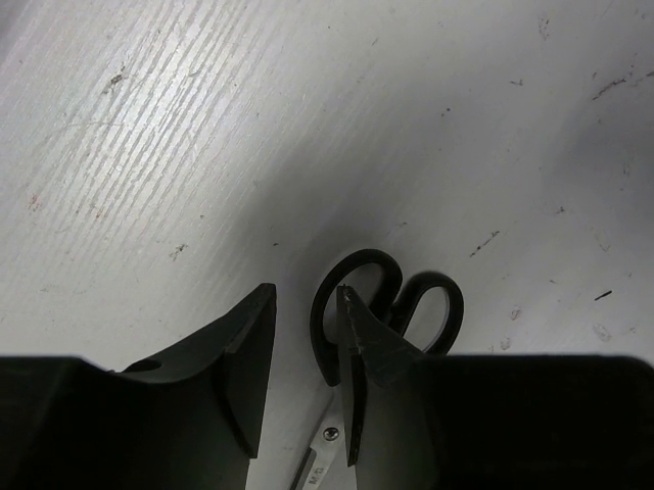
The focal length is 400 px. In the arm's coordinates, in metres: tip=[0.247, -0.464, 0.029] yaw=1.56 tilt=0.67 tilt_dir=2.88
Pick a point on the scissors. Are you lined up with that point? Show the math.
Scissors: at (391, 305)
Where the gripper would land, going straight down: (299, 281)
Offset right in the image ~ 0.038 m
Offset up in the image ~ -0.012 m
Image right, in the arm's axes = (cos(yaw), sin(yaw)) = (cos(1.56), sin(1.56)) = (0.011, 1.000)
Image up, in the arm's axes = (-sin(yaw), cos(yaw)) = (-1.000, 0.011)
Move = offset right * image right + offset up * image up = 0.038 * (0.011, 1.000) + (-0.012) * (-1.000, 0.011) = (0.012, 0.038) m
New position = tip + move = (0.247, -0.464) + (0.012, 0.038) = (0.259, -0.426) m
Length of the move = sqrt(0.012**2 + 0.038**2) = 0.040 m
Lined up (within 0.02 m)? 0.040 >= 0.02, so no
